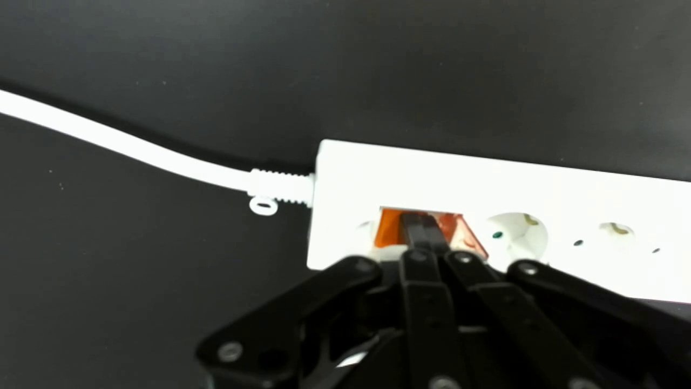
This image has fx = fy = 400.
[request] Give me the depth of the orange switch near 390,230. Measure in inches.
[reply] Looks like 7.2 in.
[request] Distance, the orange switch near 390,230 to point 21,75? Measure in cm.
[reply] It's about 17.4 cm.
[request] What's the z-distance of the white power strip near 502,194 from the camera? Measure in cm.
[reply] 18.1 cm.
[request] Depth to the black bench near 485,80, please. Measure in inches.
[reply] Somewhere near 7.1 in.
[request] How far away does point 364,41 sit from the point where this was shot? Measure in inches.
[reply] 6.6 in.
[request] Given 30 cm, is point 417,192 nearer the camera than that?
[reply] yes
